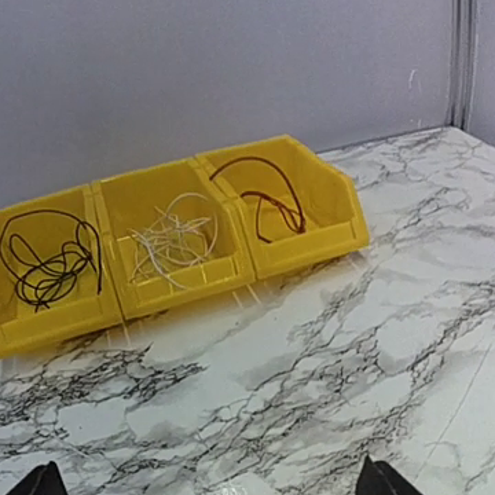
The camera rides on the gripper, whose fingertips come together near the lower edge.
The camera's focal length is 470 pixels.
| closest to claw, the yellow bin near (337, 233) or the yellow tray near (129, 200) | yellow bin |
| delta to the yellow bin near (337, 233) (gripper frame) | right 12.1 cm, down 7.6 cm and forward 33.2 cm |
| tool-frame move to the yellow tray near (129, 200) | left 8.8 cm, down 7.6 cm and forward 42.9 cm |
